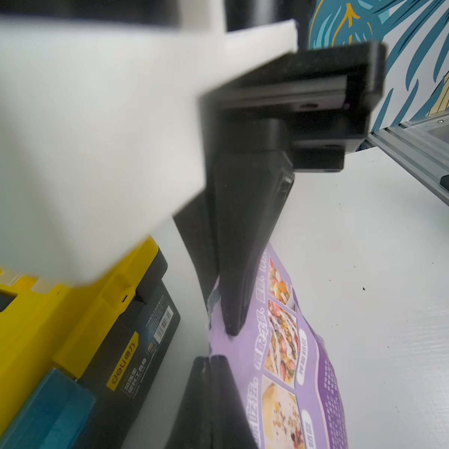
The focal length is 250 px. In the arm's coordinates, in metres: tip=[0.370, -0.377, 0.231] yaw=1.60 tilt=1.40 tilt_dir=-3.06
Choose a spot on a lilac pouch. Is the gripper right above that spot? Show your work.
Lilac pouch: pixel (283, 373)
Going straight down, the gripper lands: below the image
Gap right in the image ≈ 0.025 m
Gap up in the image ≈ 0.018 m
Image right, in the arm's axes = (cos(yaw), sin(yaw)) = (cos(1.60), sin(1.60)) = (-0.029, 1.000)
Image up, in the arm's axes = (-sin(yaw), cos(yaw)) = (-1.000, -0.029)
Move = gap right × image right + gap up × image up = 0.025 × (-0.029, 1.000) + 0.018 × (-1.000, -0.029) = (-0.019, 0.024) m
Target = tip + move = (0.370, -0.377) + (-0.019, 0.024) = (0.351, -0.353) m
Length of the move = √((-0.019)² + 0.024²) = 0.031 m
Lined up (within 0.02 m)? 0.031 ≥ 0.02, so no
